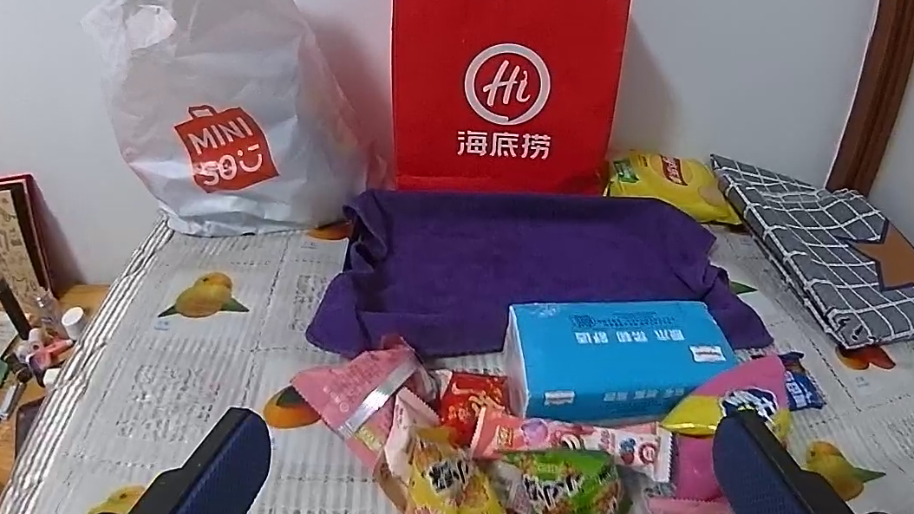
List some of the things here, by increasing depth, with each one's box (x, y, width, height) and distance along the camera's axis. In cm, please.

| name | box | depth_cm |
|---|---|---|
| pink snack package | [674, 436, 49, 65] | 29.0 |
| yellow snack bag | [661, 393, 131, 53] | 29.9 |
| pink snack package | [471, 408, 202, 76] | 30.1 |
| pink snack package | [382, 387, 57, 97] | 31.2 |
| pink snack package | [292, 342, 145, 128] | 31.3 |
| pink snack package | [691, 355, 96, 52] | 31.7 |
| blue box | [504, 301, 234, 122] | 32.9 |
| red snack package | [438, 371, 70, 81] | 33.6 |
| purple towel | [306, 191, 466, 166] | 49.3 |
| yellow snack bag | [605, 152, 136, 73] | 62.0 |

